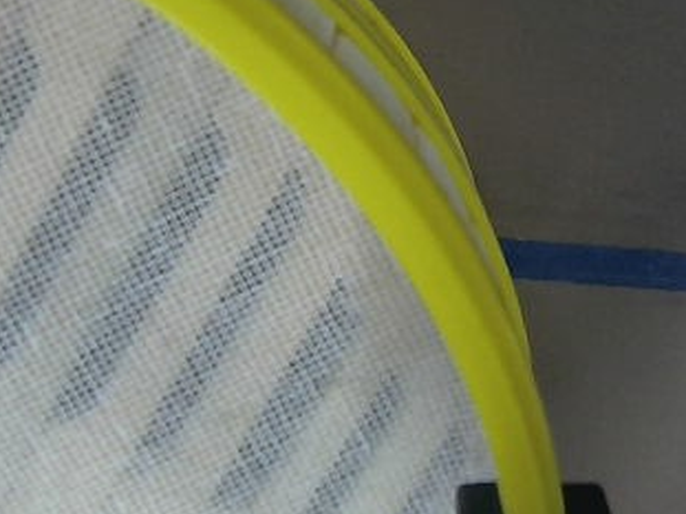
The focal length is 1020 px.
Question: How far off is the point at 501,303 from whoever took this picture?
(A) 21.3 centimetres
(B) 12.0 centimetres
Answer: (B) 12.0 centimetres

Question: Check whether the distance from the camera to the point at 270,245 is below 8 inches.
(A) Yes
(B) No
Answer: (A) Yes

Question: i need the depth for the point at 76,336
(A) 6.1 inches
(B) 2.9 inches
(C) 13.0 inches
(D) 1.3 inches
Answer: (A) 6.1 inches

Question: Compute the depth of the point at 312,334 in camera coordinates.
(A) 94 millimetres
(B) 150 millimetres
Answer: (B) 150 millimetres

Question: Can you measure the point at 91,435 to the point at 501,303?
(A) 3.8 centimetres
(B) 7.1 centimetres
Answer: (B) 7.1 centimetres

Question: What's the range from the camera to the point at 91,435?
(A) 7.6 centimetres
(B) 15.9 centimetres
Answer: (B) 15.9 centimetres

